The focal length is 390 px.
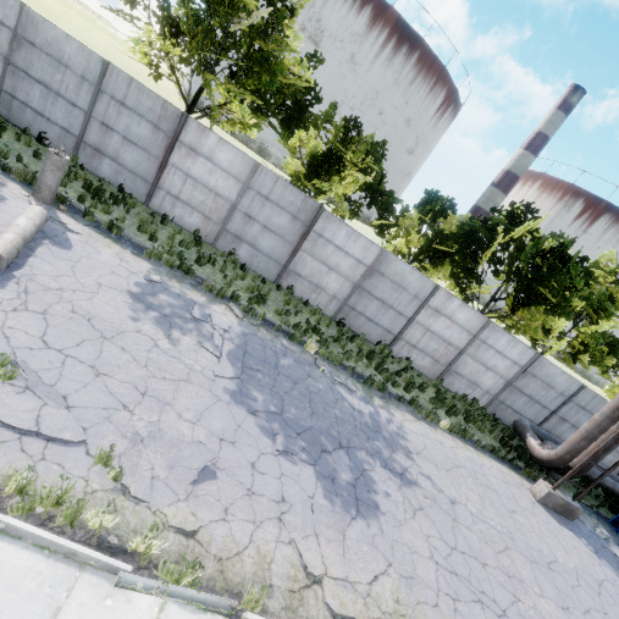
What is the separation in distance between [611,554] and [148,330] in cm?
1669

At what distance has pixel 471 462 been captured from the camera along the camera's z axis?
42.0ft

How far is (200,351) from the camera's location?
9.24 meters

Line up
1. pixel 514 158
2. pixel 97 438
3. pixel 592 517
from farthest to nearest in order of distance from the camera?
pixel 514 158
pixel 592 517
pixel 97 438

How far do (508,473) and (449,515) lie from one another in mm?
5955

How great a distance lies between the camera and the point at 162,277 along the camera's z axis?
1128cm

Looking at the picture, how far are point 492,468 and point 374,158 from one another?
1588 centimetres

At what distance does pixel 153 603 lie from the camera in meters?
4.36

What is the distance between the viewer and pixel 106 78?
13.9 metres

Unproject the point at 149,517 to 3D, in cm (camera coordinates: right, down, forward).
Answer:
(-216, 282, 520)

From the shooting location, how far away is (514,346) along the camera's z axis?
17.3 metres

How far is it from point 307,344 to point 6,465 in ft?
28.9

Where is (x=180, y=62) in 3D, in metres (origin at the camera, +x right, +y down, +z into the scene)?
(-5.21, -9.90, 16.38)

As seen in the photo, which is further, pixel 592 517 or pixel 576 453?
pixel 592 517

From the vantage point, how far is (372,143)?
19586 millimetres

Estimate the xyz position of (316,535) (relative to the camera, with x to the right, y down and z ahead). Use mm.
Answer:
(129, 3887, 6517)

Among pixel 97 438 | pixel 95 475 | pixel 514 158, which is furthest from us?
pixel 514 158

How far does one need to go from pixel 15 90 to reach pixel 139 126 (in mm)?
4311

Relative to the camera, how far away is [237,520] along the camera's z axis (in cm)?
590

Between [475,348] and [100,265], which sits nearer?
[100,265]

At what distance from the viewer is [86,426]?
583cm

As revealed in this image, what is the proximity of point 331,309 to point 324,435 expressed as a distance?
8184 mm
